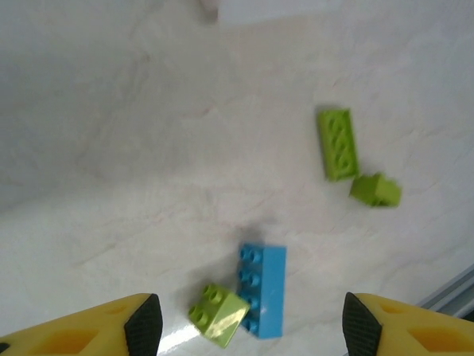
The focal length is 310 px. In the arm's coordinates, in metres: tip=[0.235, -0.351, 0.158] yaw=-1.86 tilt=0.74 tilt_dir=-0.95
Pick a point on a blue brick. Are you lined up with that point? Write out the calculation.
Blue brick: pixel (266, 291)
Where the gripper would land if lowered straight down: (152, 264)
Error right in the image ≈ 0.071 m
Error up in the image ≈ -0.020 m
Image right, in the arm's axes = (cos(yaw), sin(yaw)) = (cos(-1.86), sin(-1.86)) = (-0.285, -0.958)
Image up, in the arm's axes = (-sin(yaw), cos(yaw)) = (0.958, -0.285)
Move = error right × image right + error up × image up = 0.071 × (-0.285, -0.958) + (-0.020) × (0.958, -0.285) = (-0.039, -0.062) m
Target = tip + move = (0.235, -0.351) + (-0.039, -0.062) = (0.196, -0.413) m
Distance to move = √((-0.039)² + (-0.062)²) = 0.073 m
Lined up (within 0.02 m)? 0.073 ≥ 0.02, so no
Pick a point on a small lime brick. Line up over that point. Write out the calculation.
Small lime brick: pixel (217, 314)
Where the gripper would land if lowered straight down: (152, 264)
Error right in the image ≈ 0.034 m
Error up in the image ≈ -0.031 m
Image right, in the arm's axes = (cos(yaw), sin(yaw)) = (cos(-1.86), sin(-1.86)) = (-0.285, -0.958)
Image up, in the arm's axes = (-sin(yaw), cos(yaw)) = (0.958, -0.285)
Move = error right × image right + error up × image up = 0.034 × (-0.285, -0.958) + (-0.031) × (0.958, -0.285) = (-0.039, -0.024) m
Target = tip + move = (0.235, -0.351) + (-0.039, -0.024) = (0.196, -0.375) m
Distance to move = √((-0.039)² + (-0.024)²) = 0.046 m
Lined up already (within 0.02 m)? 0.046 ≥ 0.02, so no
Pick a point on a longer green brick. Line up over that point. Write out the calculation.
Longer green brick: pixel (337, 143)
Where the gripper would land if lowered straight down: (152, 264)
Error right in the image ≈ 0.156 m
Error up in the image ≈ 0.097 m
Image right, in the arm's axes = (cos(yaw), sin(yaw)) = (cos(-1.86), sin(-1.86)) = (-0.285, -0.958)
Image up, in the arm's axes = (-sin(yaw), cos(yaw)) = (0.958, -0.285)
Move = error right × image right + error up × image up = 0.156 × (-0.285, -0.958) + 0.097 × (0.958, -0.285) = (0.048, -0.177) m
Target = tip + move = (0.235, -0.351) + (0.048, -0.177) = (0.283, -0.528) m
Distance to move = √(0.048² + (-0.177)²) = 0.183 m
Lined up already (within 0.02 m)? 0.183 ≥ 0.02, so no
